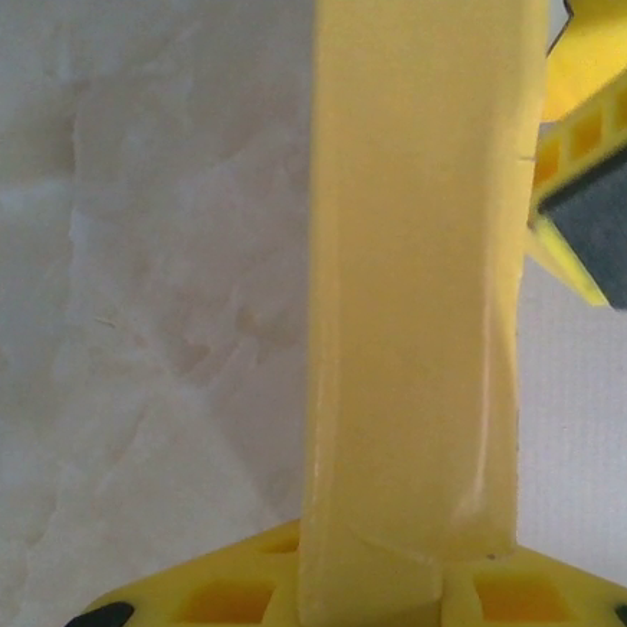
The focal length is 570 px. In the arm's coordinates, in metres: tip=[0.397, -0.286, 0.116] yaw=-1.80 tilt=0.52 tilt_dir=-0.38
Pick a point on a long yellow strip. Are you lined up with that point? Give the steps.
Long yellow strip: pixel (430, 75)
Going straight down, the gripper lands at: (373, 546)
Offset right in the image ~ 0.003 m
Offset up in the image ~ 0.061 m
Image right, in the arm's axes = (cos(yaw), sin(yaw)) = (cos(-1.80), sin(-1.80)) = (-0.227, -0.974)
Image up, in the arm's axes = (-sin(yaw), cos(yaw)) = (0.974, -0.227)
Move = offset right * image right + offset up * image up = 0.003 * (-0.227, -0.974) + 0.061 * (0.974, -0.227) = (0.059, -0.017) m
Goal = tip + move = (0.397, -0.286) + (0.059, -0.017) = (0.456, -0.303) m
Length of the move = sqrt(0.059**2 + (-0.017)**2) = 0.061 m
Lined up (within 0.02 m)? 0.061 >= 0.02, so no
